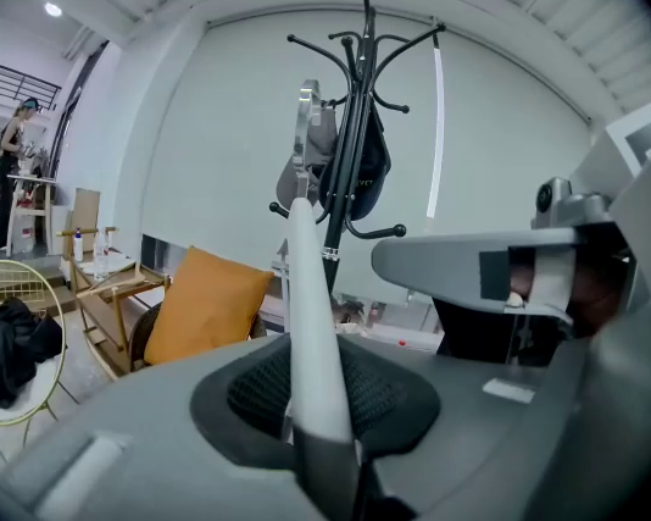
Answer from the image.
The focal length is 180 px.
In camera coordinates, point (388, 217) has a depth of 806 mm.
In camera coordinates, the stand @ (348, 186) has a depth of 355 mm.
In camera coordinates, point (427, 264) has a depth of 85 mm.
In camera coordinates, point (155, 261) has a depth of 1160 mm.
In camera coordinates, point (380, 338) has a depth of 1170 mm.
